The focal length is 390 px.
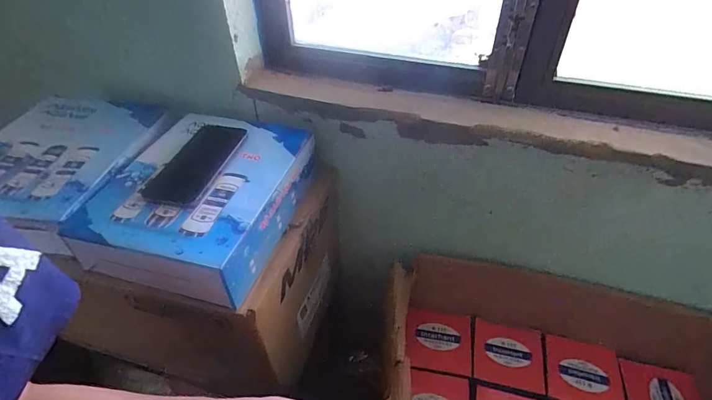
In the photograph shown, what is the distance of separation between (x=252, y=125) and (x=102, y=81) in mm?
301

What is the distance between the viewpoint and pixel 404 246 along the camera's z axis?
0.697 meters

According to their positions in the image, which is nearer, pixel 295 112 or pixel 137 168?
pixel 137 168

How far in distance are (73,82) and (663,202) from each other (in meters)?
0.921

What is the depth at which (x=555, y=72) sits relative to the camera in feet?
1.856

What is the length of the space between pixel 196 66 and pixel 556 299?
723 millimetres

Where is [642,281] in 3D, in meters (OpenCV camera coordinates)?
(0.437, 0.125, 0.599)

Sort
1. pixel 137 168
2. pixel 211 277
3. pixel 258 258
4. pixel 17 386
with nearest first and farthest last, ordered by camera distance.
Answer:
pixel 17 386 < pixel 211 277 < pixel 258 258 < pixel 137 168

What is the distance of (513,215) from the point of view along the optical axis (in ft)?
1.988

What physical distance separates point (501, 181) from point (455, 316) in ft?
1.019

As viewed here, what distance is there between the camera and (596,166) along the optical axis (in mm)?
513

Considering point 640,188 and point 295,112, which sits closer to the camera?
point 640,188

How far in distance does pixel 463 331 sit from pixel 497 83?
448 mm

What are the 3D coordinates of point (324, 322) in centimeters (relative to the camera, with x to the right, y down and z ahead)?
(-5.7, 22.2, 71.4)

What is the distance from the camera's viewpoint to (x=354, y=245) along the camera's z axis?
2.336 feet

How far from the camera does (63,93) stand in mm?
666

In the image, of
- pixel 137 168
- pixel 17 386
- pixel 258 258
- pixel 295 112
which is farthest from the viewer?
pixel 295 112

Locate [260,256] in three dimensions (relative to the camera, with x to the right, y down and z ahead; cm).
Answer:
(-11.7, 7.0, 48.0)

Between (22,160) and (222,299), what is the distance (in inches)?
15.10

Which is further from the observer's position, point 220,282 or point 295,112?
point 295,112

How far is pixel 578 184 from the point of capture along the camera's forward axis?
54.0cm

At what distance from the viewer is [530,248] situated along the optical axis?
0.632 meters

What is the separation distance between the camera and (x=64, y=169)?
0.547m
